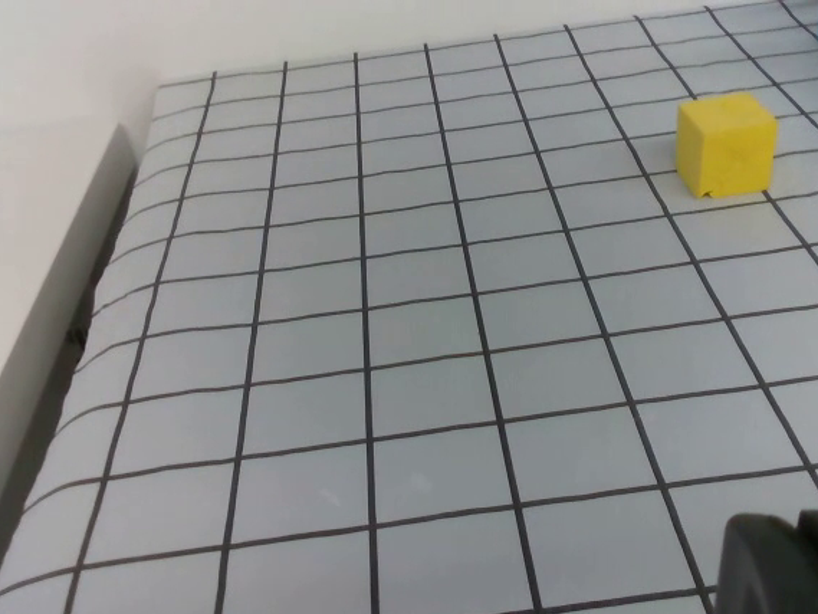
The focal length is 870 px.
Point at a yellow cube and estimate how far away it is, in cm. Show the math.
Position in the image: (726, 141)
Edge pixels: (726, 95), (726, 196)
Span in pixels = 196 - 95 = 101 px
Actual span ≈ 5.0 cm
Depth = focal length × actual span / span in pixels = 870 × 5.0 / 101 = 43.1 cm
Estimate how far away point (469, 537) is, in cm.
29.8
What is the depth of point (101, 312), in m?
0.433
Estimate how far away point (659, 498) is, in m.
0.303
